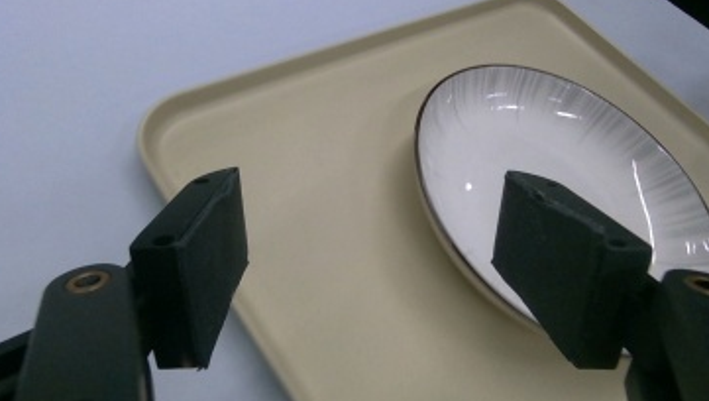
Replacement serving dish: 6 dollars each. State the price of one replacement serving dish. One replacement serving dish costs 6 dollars.
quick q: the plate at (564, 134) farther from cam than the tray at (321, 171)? Yes.
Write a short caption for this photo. Gripper above a dish on a tray
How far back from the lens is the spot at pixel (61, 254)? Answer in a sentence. The camera's distance to the spot at pixel (61, 254) comes out to 17.0 cm.
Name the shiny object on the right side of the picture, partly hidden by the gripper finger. A white plate with a dark rim
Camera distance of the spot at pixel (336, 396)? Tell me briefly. The spot at pixel (336, 396) sits 17.3 cm from the camera.
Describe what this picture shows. Two dark gripper fingers are held over a beige tray with a shiny white dish on it, resting on a pale surface.
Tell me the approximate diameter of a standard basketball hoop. A standard basketball hoop is about 18 inches (46 cm) in diameter.
